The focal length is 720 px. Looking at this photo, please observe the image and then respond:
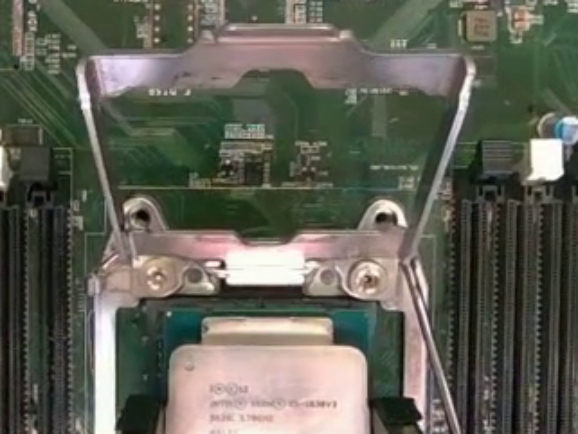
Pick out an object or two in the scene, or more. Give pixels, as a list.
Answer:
- cpu cover (274, 60)

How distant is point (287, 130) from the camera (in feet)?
0.53

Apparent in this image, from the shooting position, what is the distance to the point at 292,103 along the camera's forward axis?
162 millimetres

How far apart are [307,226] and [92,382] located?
0.06 meters

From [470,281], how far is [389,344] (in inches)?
0.92

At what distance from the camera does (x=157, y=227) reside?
0.16 m

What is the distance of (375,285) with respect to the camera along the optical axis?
0.16 metres

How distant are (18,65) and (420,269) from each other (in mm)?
102

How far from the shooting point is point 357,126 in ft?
0.54

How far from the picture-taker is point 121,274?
16.0 centimetres

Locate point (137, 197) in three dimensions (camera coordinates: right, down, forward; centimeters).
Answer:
(-3.4, -0.5, 16.1)

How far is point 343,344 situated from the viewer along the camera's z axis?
16.3cm

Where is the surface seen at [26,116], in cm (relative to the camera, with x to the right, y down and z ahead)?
(-6.0, -2.3, 15.7)

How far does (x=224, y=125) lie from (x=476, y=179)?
5.7cm

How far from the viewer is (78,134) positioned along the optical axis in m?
0.16
